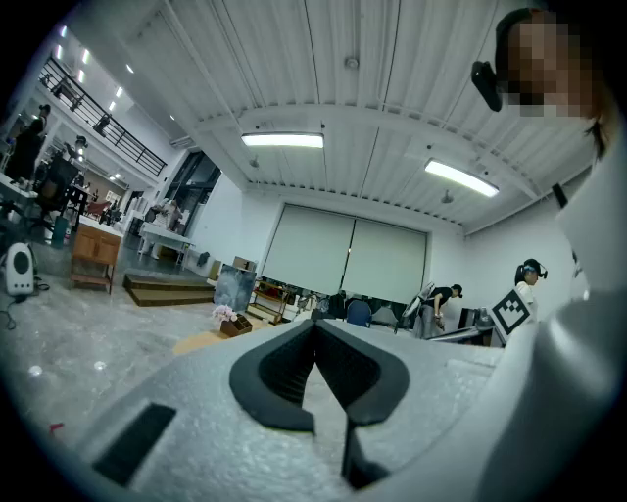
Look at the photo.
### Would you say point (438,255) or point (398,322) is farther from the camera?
Point (438,255).

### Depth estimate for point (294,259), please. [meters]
3.29m.

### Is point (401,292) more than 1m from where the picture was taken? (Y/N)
Y.

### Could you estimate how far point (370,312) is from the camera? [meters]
2.60m.

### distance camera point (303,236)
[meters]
3.41m.

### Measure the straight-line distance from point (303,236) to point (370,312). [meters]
2.16m.

